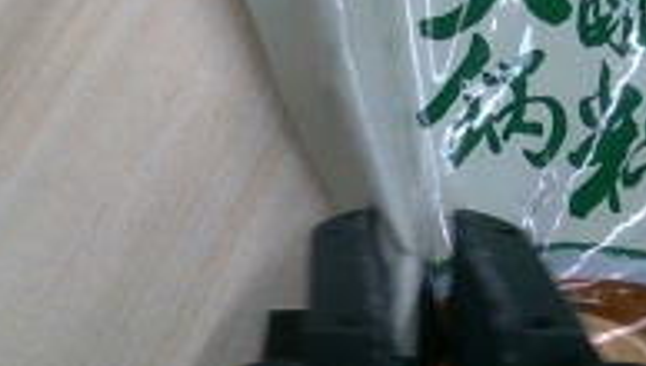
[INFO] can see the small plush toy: false
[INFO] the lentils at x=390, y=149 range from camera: no lentils in this image
[INFO] depth to the point at x=218, y=164: 0.123 m
